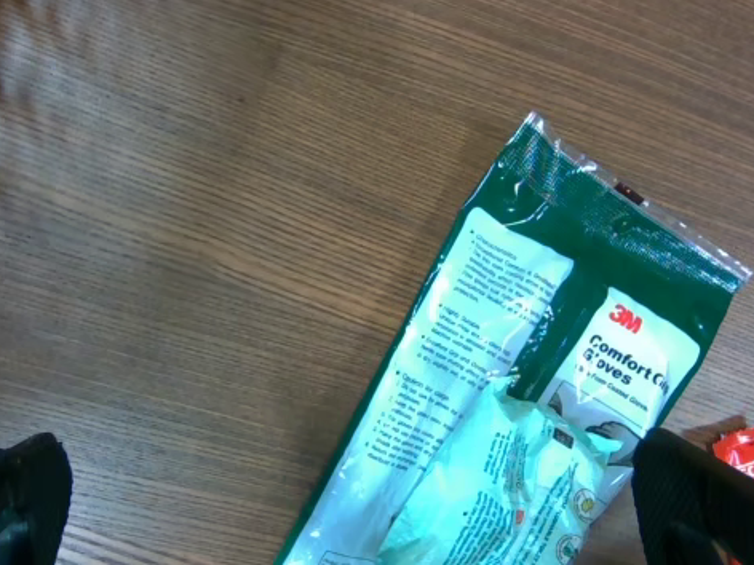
Please report the left/right offset of the red packet at column 743, row 447 from the gripper. [m] Leave out the unit. Positive means right.
Answer: 0.191
0.05 m forward along the gripper axis — would that still leave it short of the red packet at column 743, row 447?
Answer: Yes
